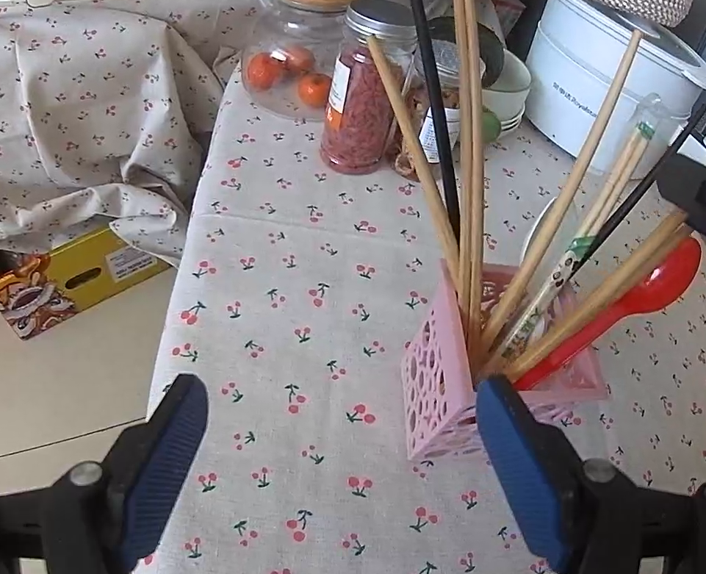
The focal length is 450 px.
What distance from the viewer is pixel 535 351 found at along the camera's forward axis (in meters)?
0.214

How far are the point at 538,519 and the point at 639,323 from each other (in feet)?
1.183

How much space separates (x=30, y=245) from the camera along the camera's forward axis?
48.5 centimetres

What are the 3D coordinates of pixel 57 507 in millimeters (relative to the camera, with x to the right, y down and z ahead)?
(-52, 40, 61)

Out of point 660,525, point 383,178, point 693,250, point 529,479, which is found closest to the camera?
point 660,525

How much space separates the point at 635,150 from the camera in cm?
17.6

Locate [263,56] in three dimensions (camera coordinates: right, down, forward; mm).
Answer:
(-87, -225, 396)

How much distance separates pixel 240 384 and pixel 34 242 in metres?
0.430

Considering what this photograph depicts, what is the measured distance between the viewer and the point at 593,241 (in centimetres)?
19.9

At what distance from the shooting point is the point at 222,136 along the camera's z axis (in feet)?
1.295

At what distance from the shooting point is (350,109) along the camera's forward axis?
34.0 centimetres

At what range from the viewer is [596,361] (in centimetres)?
19.6

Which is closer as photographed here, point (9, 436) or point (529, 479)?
point (529, 479)

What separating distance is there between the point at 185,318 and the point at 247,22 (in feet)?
1.252

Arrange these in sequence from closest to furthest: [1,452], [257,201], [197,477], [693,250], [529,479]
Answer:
[529,479] → [693,250] → [197,477] → [257,201] → [1,452]

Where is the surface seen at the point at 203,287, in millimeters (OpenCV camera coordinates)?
(-102, 1, 298)

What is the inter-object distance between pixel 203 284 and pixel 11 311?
1.350ft

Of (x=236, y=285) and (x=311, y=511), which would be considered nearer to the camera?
(x=311, y=511)

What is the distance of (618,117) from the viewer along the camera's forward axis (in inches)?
16.01

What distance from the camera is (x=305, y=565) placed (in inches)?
8.19

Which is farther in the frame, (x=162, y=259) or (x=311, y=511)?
(x=162, y=259)

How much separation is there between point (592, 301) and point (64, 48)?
0.517 metres

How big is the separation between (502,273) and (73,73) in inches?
17.95
